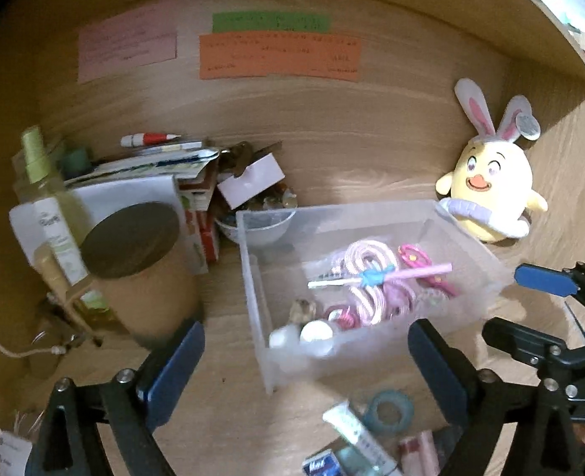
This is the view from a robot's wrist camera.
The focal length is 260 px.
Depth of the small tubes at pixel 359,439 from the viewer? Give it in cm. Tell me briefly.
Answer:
Somewhere near 14.1 centimetres.
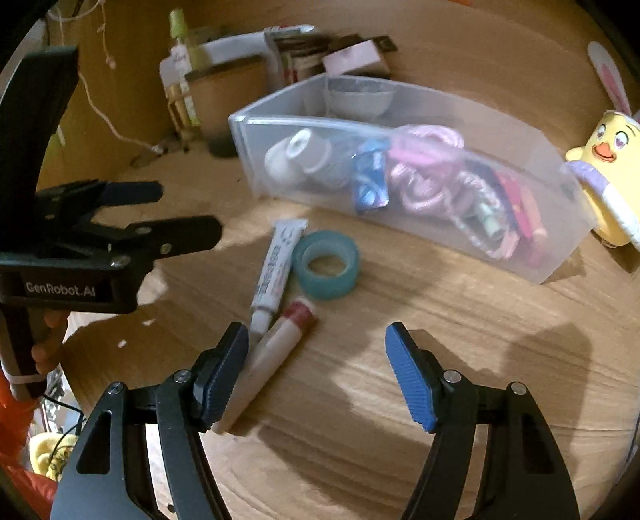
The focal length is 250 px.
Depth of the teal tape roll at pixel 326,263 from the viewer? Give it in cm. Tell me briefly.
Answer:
Somewhere near 15.6 centimetres.
